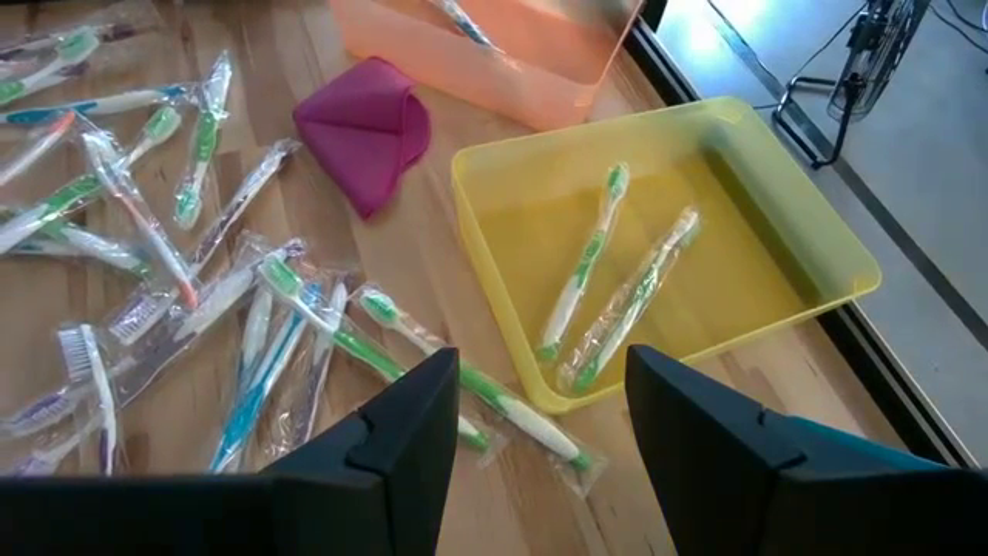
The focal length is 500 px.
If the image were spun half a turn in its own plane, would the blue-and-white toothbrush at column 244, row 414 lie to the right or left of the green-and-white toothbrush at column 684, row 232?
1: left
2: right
2: right
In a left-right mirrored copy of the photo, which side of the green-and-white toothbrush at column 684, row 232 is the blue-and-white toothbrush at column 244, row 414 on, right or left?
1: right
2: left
1: right
